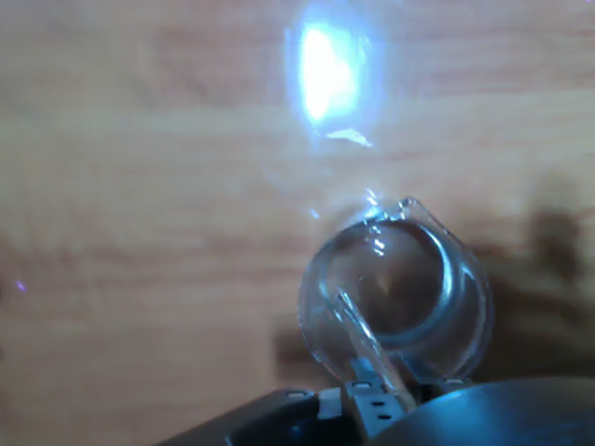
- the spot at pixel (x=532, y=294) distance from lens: 0.39 m
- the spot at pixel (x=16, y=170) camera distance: 0.41 m
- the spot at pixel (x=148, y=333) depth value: 0.41 m
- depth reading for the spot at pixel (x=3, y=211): 0.41 m
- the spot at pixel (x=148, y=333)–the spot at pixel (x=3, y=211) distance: 0.12 m
